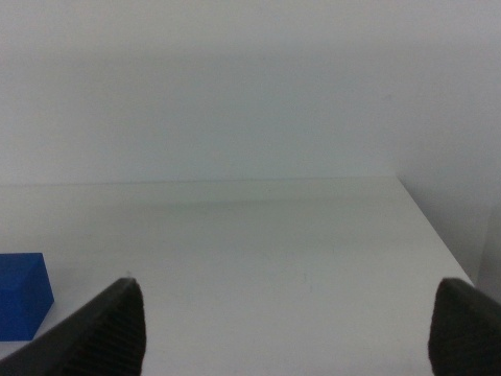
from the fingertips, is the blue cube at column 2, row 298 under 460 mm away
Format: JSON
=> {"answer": true}
